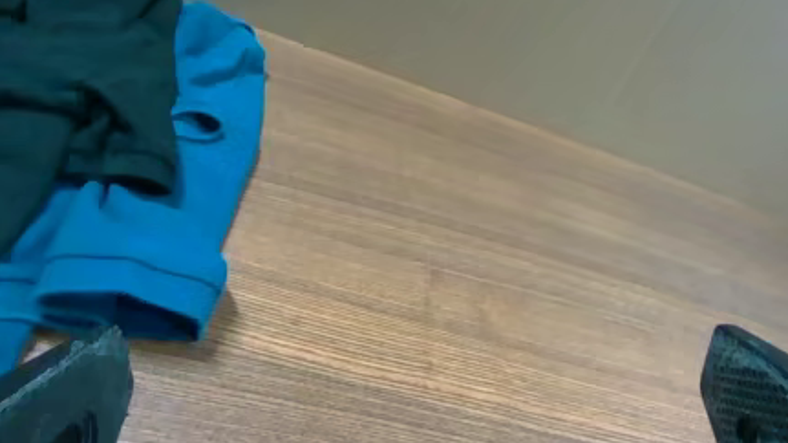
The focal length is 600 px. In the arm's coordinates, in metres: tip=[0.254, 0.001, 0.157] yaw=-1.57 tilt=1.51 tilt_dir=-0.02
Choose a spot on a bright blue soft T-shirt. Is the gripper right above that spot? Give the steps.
Bright blue soft T-shirt: at (114, 262)
Spot straight below the gripper: below the picture
Error right in the picture ≈ -0.090 m
Error up in the picture ≈ 0.137 m
Picture right, in the arm's axes = (cos(yaw), sin(yaw)) = (cos(-1.57), sin(-1.57)) = (0.001, -1.000)
Picture up, in the arm's axes = (-sin(yaw), cos(yaw)) = (1.000, 0.001)
Move = error right · picture right + error up · picture up = -0.090 · (0.001, -1.000) + 0.137 · (1.000, 0.001) = (0.137, 0.090) m
Goal = tip + move = (0.254, 0.001) + (0.137, 0.090) = (0.391, 0.091) m
Length of the move = √(0.137² + 0.090²) = 0.164 m
Lined up (within 0.02 m)? 0.164 ≥ 0.02, so no
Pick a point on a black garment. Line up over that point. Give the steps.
Black garment: at (8, 75)
Spot straight below the gripper: below the picture
Error right in the picture ≈ -0.192 m
Error up in the picture ≈ 0.232 m
Picture right, in the arm's axes = (cos(yaw), sin(yaw)) = (cos(-1.57), sin(-1.57)) = (0.001, -1.000)
Picture up, in the arm's axes = (-sin(yaw), cos(yaw)) = (1.000, 0.001)
Move = error right · picture right + error up · picture up = -0.192 · (0.001, -1.000) + 0.232 · (1.000, 0.001) = (0.232, 0.192) m
Goal = tip + move = (0.254, 0.001) + (0.232, 0.192) = (0.486, 0.193) m
Length of the move = √(0.232² + 0.192²) = 0.301 m
Already lined up (within 0.02 m)? 0.301 ≥ 0.02, so no
